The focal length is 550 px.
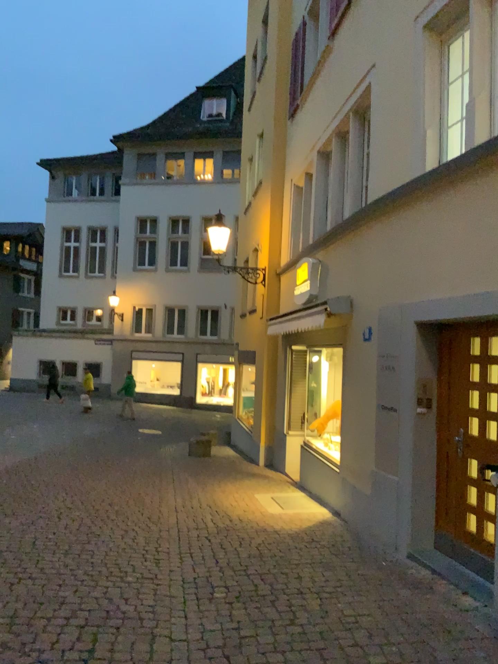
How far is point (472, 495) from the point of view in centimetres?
443

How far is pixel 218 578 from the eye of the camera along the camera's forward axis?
159 inches

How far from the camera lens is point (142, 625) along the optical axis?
10.6ft

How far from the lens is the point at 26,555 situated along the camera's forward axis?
4.15 m

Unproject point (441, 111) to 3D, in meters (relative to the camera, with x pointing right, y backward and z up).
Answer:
(1.67, -4.76, 1.84)

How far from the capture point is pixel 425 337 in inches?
196

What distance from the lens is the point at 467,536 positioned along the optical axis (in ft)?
14.6

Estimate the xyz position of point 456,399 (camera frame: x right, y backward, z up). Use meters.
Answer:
(1.76, -4.64, -0.63)

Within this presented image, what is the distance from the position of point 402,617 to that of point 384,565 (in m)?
0.98

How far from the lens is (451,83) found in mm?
4676

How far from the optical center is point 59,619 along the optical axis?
126 inches

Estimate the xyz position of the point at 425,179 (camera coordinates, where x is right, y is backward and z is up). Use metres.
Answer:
(1.51, -4.68, 1.24)

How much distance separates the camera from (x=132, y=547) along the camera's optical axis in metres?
4.60

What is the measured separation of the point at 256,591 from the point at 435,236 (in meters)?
3.08
